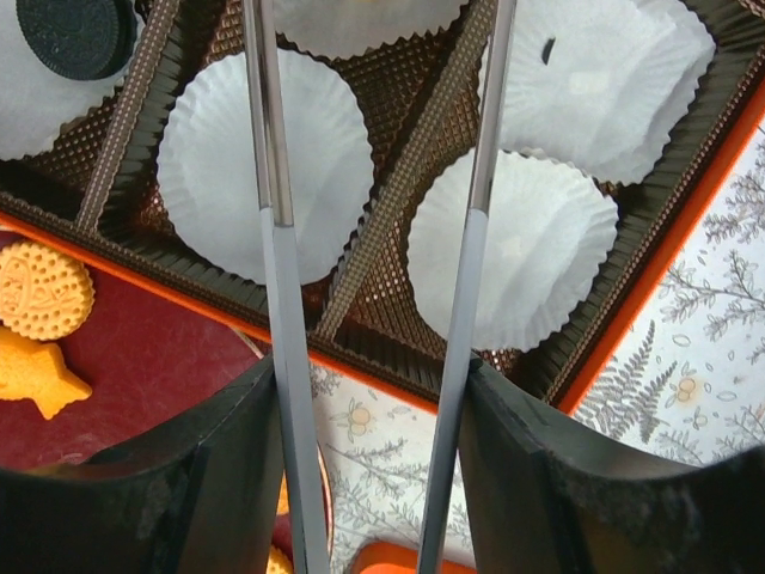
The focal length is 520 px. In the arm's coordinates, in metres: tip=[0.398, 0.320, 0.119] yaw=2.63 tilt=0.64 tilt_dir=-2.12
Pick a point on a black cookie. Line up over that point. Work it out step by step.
Black cookie: pixel (79, 32)
Where the gripper would land: (367, 283)
Gap right in the picture ≈ -0.118 m
Gap up in the picture ≈ 0.107 m
Picture right, in the arm's axes = (cos(yaw), sin(yaw)) = (cos(2.63), sin(2.63)) = (-0.872, 0.490)
Picture up, in the arm's axes = (-sin(yaw), cos(yaw)) = (-0.490, -0.872)
Move = gap right × picture right + gap up × picture up = -0.118 × (-0.872, 0.490) + 0.107 × (-0.490, -0.872) = (0.050, -0.151) m
Target = tip + move = (0.398, 0.320) + (0.050, -0.151) = (0.448, 0.169) m
Distance to move = √(0.050² + (-0.151)²) = 0.159 m
Already lined up (within 0.02 m)? 0.159 ≥ 0.02, so no
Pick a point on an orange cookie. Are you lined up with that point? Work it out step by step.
Orange cookie: pixel (8, 365)
Where the gripper would land: (367, 283)
Gap right in the picture ≈ -0.173 m
Gap up in the picture ≈ -0.037 m
Picture right, in the arm's axes = (cos(yaw), sin(yaw)) = (cos(2.63), sin(2.63)) = (-0.872, 0.490)
Picture up, in the arm's axes = (-sin(yaw), cos(yaw)) = (-0.490, -0.872)
Move = gap right × picture right + gap up × picture up = -0.173 × (-0.872, 0.490) + (-0.037) × (-0.490, -0.872) = (0.169, -0.053) m
Target = tip + move = (0.398, 0.320) + (0.169, -0.053) = (0.567, 0.267) m
Distance to move = √(0.169² + (-0.053)²) = 0.177 m
Lined up (within 0.02 m)? 0.177 ≥ 0.02, so no
